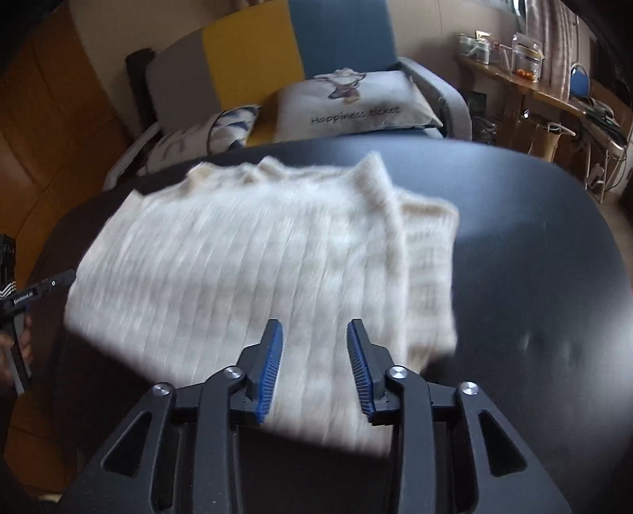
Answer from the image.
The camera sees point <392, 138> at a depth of 31.5 centimeters.
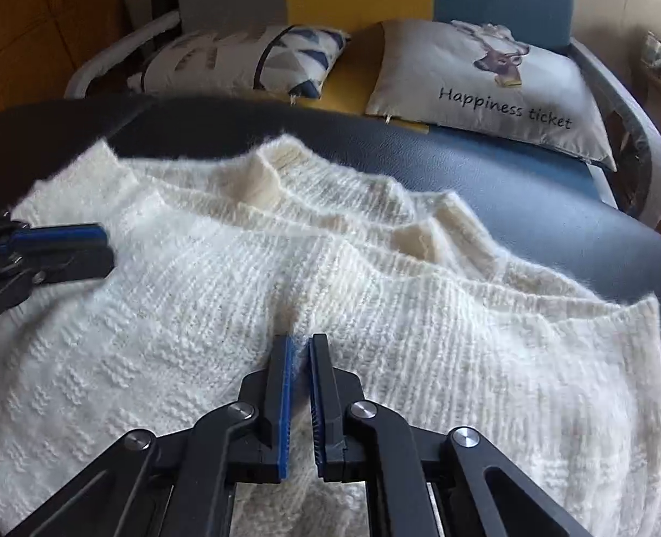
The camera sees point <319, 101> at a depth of 60.1 centimeters.
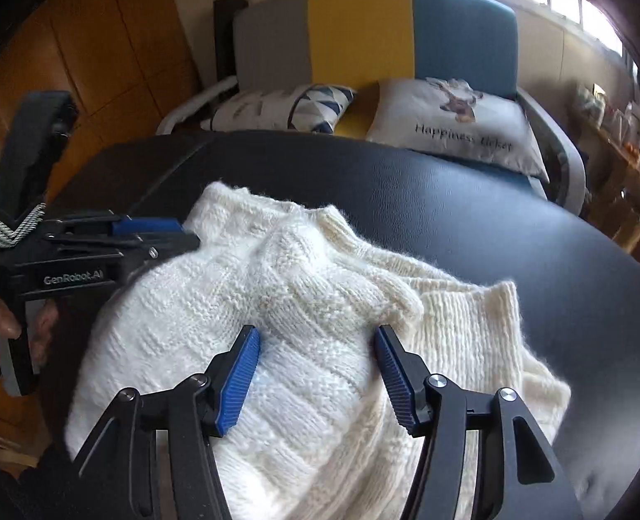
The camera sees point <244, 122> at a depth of 70.2 centimeters.
